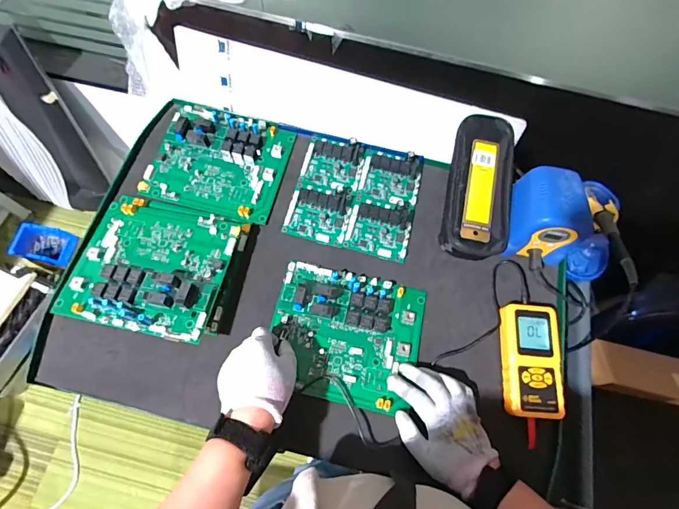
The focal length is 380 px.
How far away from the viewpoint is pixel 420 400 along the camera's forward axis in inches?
17.92

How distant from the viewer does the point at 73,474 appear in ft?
3.84

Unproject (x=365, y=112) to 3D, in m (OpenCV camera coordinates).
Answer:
(0.062, -0.347, 0.931)

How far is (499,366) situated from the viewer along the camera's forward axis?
20.36 inches

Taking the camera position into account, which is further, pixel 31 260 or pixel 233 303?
pixel 31 260

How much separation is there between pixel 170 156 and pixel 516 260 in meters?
0.56

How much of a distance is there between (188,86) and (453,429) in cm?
96.9

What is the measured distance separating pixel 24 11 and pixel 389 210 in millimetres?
1120

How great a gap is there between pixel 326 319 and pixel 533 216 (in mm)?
311

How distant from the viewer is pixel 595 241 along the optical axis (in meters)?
0.60

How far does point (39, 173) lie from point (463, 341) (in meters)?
1.45

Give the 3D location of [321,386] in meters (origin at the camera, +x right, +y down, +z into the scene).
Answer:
(-0.023, 0.170, 0.493)

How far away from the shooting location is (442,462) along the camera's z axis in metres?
0.43

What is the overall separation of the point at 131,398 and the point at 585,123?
3.649 feet

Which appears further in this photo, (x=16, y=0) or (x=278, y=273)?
(x=16, y=0)

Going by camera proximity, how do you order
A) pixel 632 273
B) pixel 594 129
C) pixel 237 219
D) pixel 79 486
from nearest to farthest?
pixel 632 273 < pixel 237 219 < pixel 594 129 < pixel 79 486

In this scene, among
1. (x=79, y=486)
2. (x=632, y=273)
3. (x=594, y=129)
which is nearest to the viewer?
(x=632, y=273)

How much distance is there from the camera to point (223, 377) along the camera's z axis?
16.81 inches

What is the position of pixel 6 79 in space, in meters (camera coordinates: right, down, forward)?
(-0.877, -0.461, 1.003)

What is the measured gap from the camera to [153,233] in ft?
1.75

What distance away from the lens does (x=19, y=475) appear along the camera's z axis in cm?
116.7

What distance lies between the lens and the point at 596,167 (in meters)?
0.97

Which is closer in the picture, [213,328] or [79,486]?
[213,328]
